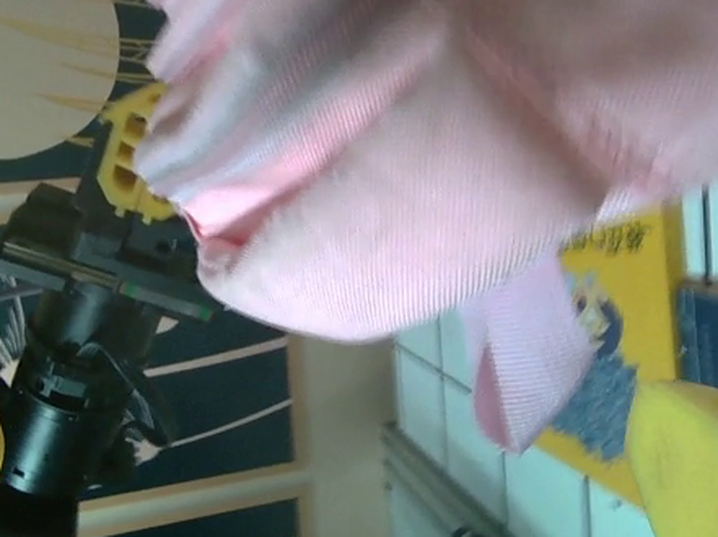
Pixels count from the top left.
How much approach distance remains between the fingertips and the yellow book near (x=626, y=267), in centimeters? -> 23.0 cm.
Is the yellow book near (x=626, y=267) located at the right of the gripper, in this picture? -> Yep.
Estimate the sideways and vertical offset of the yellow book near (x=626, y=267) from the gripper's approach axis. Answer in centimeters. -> Right by 18.0 cm, down by 13.0 cm.
